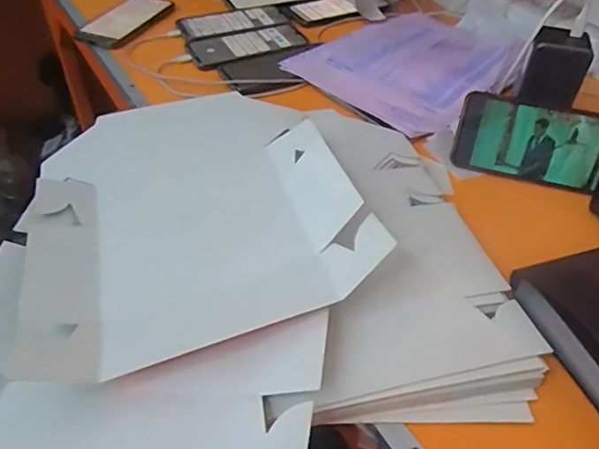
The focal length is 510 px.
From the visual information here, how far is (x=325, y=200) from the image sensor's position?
419 millimetres

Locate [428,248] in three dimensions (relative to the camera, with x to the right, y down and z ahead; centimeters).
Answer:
(11.0, 2.0, 43.6)

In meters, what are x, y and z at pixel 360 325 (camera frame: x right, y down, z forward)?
(0.044, 0.073, 0.372)

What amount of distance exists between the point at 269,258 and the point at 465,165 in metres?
0.257

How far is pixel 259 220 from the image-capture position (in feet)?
1.455

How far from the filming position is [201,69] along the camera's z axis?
2.226 feet

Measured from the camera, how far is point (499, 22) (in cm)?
75.8

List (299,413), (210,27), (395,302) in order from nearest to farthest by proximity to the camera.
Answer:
(299,413) < (395,302) < (210,27)

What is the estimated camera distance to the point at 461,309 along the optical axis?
0.393m

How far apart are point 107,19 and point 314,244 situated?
573mm

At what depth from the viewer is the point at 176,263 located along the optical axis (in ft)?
1.413

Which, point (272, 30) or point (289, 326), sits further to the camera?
point (272, 30)

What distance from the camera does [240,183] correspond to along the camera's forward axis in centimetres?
48.0

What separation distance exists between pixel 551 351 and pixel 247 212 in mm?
263

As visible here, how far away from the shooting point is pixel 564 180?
20.45 inches

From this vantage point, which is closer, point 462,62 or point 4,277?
point 4,277

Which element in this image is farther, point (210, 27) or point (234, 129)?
point (210, 27)

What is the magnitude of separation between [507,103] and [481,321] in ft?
0.822

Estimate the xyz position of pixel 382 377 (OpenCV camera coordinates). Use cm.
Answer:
(5.7, 10.3, 34.9)

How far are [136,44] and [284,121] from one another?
13.05 inches

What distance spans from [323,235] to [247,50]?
0.414 m

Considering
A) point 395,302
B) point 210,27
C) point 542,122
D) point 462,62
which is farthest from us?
point 210,27

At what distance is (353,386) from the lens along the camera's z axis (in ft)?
1.123
